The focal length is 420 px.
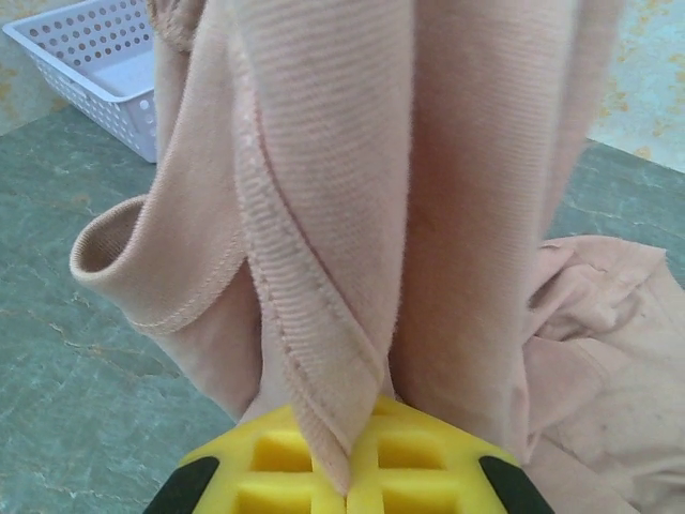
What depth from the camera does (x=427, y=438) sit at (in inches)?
2.75

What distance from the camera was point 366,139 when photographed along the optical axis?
0.049 metres

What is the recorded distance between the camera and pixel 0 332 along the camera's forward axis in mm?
320

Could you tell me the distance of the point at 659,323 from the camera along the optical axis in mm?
335

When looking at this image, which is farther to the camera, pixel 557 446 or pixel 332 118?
pixel 557 446

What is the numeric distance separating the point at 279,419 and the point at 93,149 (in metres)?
0.499

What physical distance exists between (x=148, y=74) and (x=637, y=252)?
617 millimetres

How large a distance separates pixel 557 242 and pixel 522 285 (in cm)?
34.1

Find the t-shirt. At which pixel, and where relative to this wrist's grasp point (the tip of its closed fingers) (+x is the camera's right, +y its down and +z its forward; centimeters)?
(450, 193), offset (1.7, -4.6, -2.1)

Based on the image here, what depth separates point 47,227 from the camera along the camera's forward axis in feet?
1.277

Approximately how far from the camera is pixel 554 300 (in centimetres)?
33.4

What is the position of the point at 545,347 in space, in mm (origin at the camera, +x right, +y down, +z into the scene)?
(141, 67, 295)

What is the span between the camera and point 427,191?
74 mm

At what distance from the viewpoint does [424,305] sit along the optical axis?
0.277ft

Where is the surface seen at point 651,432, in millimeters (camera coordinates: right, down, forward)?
(206, 121, 281)

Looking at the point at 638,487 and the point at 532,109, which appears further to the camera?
the point at 638,487

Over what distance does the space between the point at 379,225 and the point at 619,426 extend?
315mm

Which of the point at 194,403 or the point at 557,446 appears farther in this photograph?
the point at 194,403
